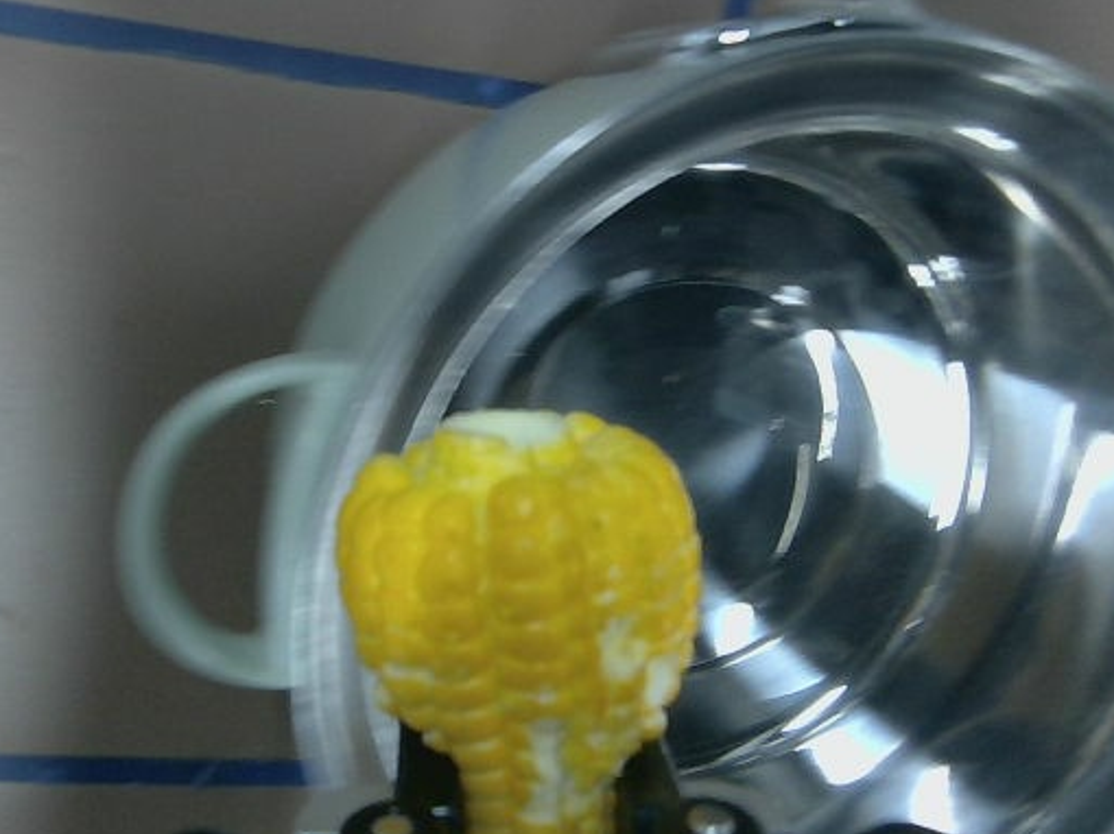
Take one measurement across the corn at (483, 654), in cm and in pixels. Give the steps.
True size: about 4.6 cm
Opposite edges: (361, 654), (689, 654)
Size in pixels = 689 - 361 = 328 px
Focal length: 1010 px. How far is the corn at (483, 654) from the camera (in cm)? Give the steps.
Depth = focal length * true size / size in pixels = 1010 * 4.6 / 328 = 14.2 cm
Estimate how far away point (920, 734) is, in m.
0.299
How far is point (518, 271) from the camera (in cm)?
20.5
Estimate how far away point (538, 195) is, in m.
0.200
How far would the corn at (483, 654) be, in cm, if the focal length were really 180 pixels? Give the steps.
Depth = focal length * true size / size in pixels = 180 * 4.6 / 328 = 2.5 cm
